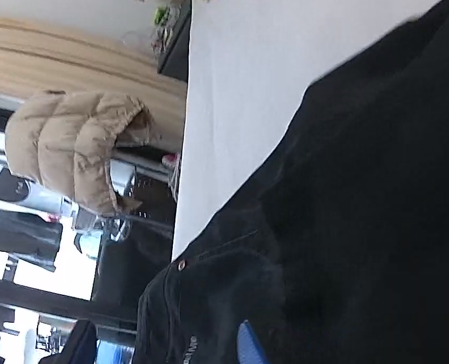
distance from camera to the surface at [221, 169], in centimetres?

41.8 centimetres.

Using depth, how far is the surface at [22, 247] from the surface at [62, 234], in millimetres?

381 millimetres.

